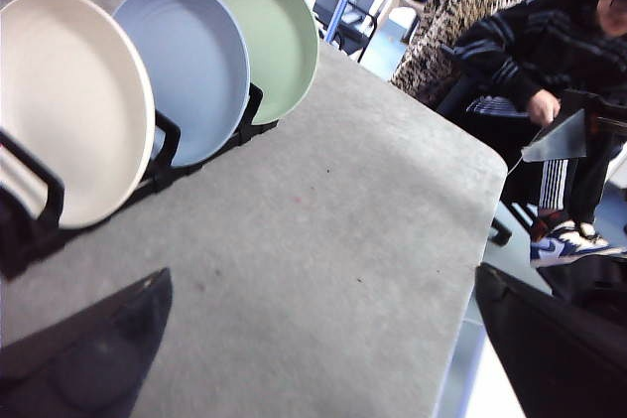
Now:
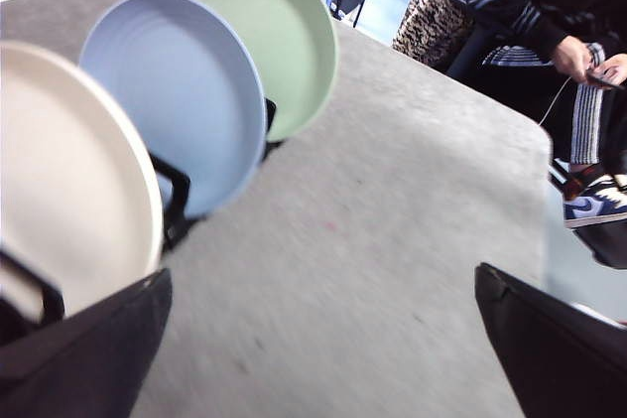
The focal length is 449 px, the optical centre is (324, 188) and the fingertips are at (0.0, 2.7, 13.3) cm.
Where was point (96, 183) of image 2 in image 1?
[105, 112]
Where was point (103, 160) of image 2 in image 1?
[114, 94]
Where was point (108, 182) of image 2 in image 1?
[115, 112]
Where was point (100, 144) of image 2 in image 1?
[114, 80]
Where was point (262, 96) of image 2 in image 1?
[248, 75]
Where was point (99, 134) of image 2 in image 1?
[115, 72]
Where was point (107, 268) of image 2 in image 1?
[101, 184]
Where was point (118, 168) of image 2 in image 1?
[125, 100]
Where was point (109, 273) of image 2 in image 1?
[102, 188]
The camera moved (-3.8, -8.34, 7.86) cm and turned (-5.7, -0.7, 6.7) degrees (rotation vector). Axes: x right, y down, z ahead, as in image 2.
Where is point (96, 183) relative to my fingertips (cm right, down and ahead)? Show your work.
Same point in image 1: (105, 112)
Lens distortion: small
With the camera's turn undone = (105, 112) rotated by (5.7, 0.7, -6.7) degrees = (98, 92)
Shift in y = 92 − 183 = -91 px
Pixels from centre = 92 − 188 = -96 px
Depth = (focal length × move down − pixels from centre × move ahead) / shift = (449 × (-8.34) − (-96) × 7.86) / (-91) = (-3744.66 − (-754.56)) / (-91) = -2990.1 / (-91) = 32.9 cm
Right of the camera = (x − centre x) × depth / focal length = (96 − 324) × 32.9 / 449 = -16.7 cm
Down from the camera = (y − centre y) × depth / focal length = (183 − 188) × 32.9 / 449 = -0.4 cm
Offset = (right, down, depth) − fingertips = (-16.7, -0.4, 32.9) − (0.0, 2.7, 13.3) = (-16.7, -3.1, 19.6) cm
Between the fingers? no
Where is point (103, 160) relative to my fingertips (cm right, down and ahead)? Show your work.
Same point in image 1: (114, 94)
Lens distortion: small
With the camera's turn undone = (114, 94) rotated by (5.7, 0.7, -6.7) degrees = (104, 73)
Shift in y = 73 − 160 = -87 px
Pixels from centre = 73 − 188 = -115 px
Depth = (focal length × move down − pixels from centre × move ahead) / shift = (449 × (-8.34) − (-115) × 7.86) / (-87) = (-3744.66 − (-903.9)) / (-87) = -2840.76 / (-87) = 32.7 cm
Right of the camera ≈ -15.9 cm
Down from the camera ≈ -2.1 cm
Offset = (right, down, depth) − fingertips = (-15.9, -2.1, 32.7) − (0.0, 2.7, 13.3) = (-15.9, -4.8, 19.4) cm
Between the fingers? no
